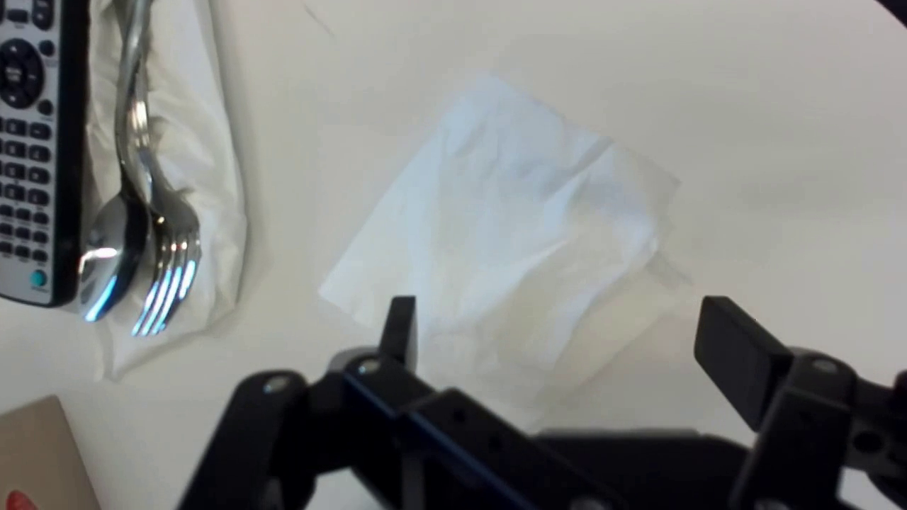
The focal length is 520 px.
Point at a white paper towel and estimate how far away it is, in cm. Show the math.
Position in the image: (509, 212)
Opposite edges: (402, 172), (633, 339)
Span in the image = sqrt((633 - 402)^2 + (339 - 172)^2) = 285 px
Physical span: about 11.0 cm
Depth = focal length * physical span / span in the image = 520 * 11.0 / 285 = 20.1 cm
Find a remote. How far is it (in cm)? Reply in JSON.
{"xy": [32, 156], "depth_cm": 22.7}
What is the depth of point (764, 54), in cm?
17.3
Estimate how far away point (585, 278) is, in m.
0.195
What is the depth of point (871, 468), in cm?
11.6
